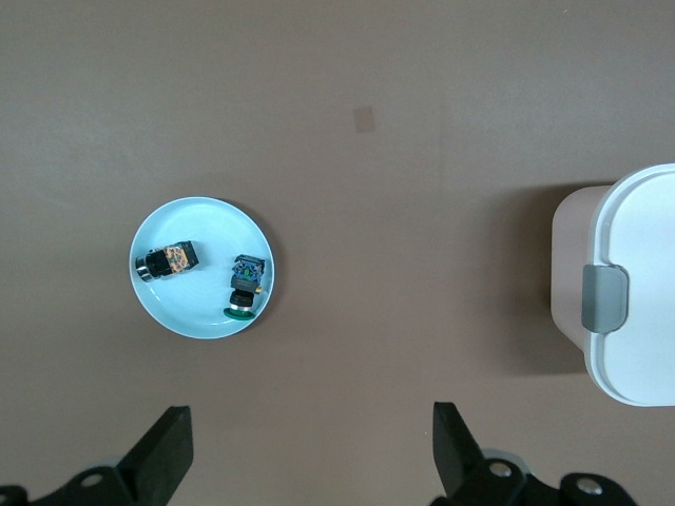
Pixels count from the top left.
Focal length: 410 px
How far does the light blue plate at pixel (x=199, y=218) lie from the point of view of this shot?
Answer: 52.1 centimetres.
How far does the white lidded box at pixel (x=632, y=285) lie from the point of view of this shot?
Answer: 37.4 centimetres.
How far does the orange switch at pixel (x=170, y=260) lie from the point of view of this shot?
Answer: 50.4 centimetres.
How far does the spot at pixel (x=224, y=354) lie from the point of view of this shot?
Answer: 55.5 centimetres.
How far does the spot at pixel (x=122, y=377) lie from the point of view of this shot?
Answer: 56.3 centimetres.
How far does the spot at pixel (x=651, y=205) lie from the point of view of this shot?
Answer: 36.0 centimetres.
